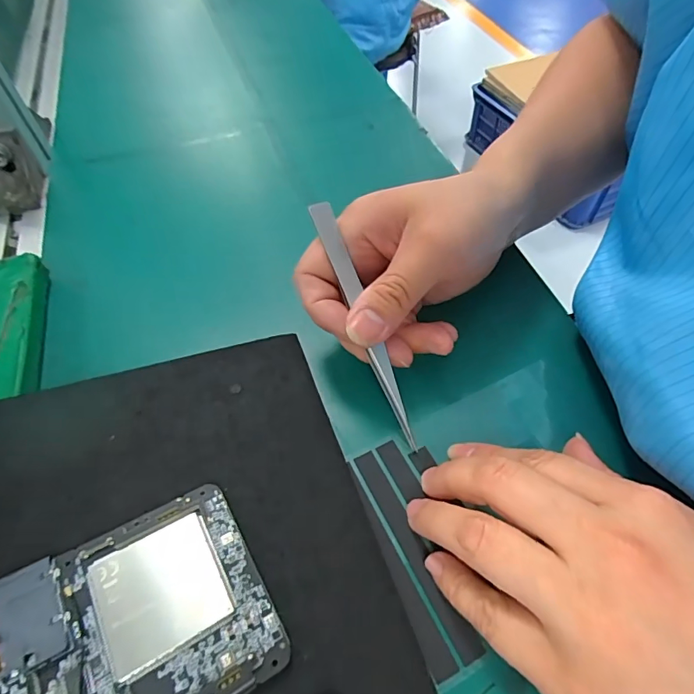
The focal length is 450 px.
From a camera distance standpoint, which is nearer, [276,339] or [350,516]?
[350,516]

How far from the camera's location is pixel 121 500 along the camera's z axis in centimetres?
18.2

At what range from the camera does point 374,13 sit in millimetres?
881

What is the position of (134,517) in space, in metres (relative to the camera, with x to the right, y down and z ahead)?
(-0.083, 0.067, 0.177)

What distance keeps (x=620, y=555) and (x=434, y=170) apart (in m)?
0.35

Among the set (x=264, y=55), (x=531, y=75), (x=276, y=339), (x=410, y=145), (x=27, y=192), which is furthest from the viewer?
(x=531, y=75)

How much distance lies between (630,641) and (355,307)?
0.478 feet

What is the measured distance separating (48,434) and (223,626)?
0.11 m

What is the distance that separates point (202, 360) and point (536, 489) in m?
0.16

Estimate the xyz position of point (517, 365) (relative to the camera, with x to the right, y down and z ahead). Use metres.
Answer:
(0.092, 0.010, 0.242)

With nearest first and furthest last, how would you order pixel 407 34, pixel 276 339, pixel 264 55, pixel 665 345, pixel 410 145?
1. pixel 665 345
2. pixel 276 339
3. pixel 410 145
4. pixel 264 55
5. pixel 407 34

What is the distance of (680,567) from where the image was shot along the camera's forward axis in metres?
0.13

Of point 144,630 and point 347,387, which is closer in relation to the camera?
point 144,630

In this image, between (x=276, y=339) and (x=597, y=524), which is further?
(x=276, y=339)

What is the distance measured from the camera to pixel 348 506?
194mm

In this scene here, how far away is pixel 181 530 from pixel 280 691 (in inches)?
2.55

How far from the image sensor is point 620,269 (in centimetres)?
22.5

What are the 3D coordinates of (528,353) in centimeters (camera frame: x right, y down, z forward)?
(10.0, 0.3, 24.9)

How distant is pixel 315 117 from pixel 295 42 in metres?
0.14

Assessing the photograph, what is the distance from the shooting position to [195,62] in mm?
465

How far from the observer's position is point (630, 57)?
277 millimetres

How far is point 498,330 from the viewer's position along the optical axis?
257mm

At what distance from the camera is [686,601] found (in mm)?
122
